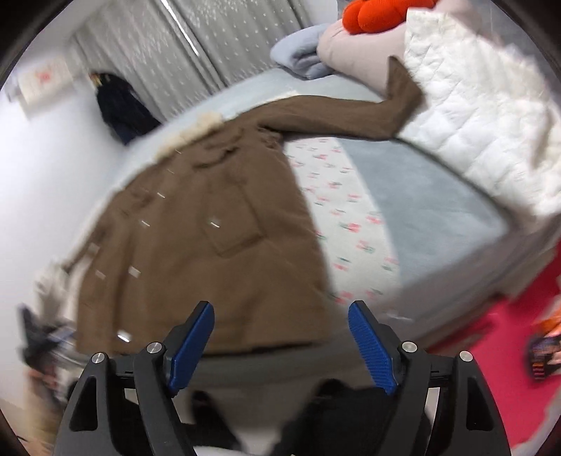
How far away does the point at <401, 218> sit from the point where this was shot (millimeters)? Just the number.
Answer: 206
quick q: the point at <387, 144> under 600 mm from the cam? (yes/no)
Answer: yes
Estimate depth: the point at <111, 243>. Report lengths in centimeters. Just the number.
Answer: 39.6
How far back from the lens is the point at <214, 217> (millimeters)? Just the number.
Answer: 286
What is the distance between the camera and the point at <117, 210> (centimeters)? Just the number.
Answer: 50.6
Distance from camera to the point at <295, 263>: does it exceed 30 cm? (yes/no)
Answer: no
